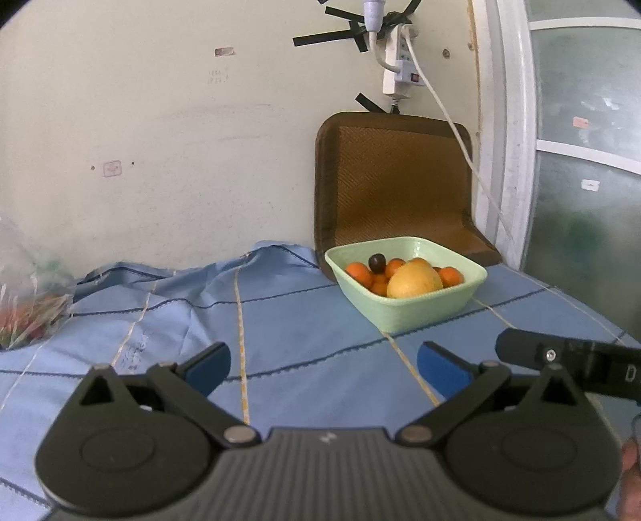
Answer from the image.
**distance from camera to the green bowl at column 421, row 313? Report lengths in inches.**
12.2in

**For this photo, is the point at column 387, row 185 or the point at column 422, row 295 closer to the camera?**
the point at column 422, row 295

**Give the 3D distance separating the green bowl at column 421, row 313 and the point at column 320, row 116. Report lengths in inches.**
14.5in

